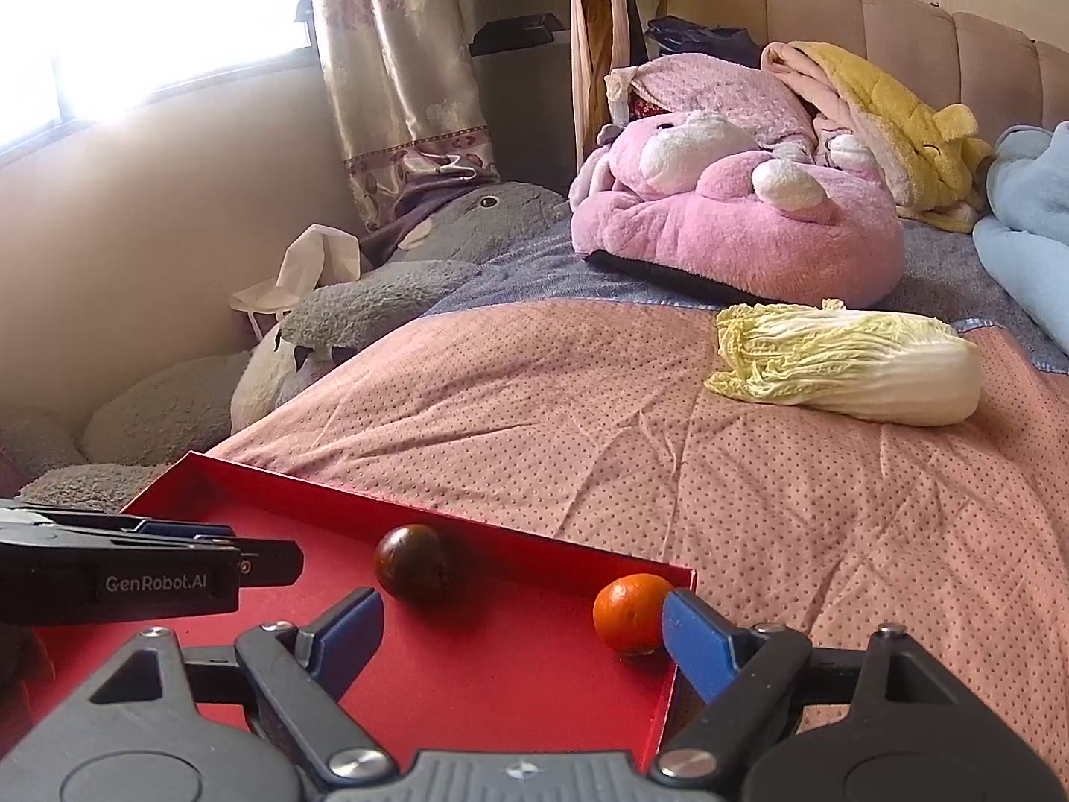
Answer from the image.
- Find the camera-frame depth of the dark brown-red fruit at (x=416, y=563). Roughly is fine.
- 26 cm
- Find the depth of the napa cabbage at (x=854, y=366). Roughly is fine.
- 32 cm
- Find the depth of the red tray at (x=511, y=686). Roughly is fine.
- 23 cm
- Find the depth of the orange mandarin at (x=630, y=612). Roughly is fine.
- 22 cm
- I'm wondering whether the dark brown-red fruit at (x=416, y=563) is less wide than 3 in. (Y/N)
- Y
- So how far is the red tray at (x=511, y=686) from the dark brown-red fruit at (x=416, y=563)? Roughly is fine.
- 7 cm
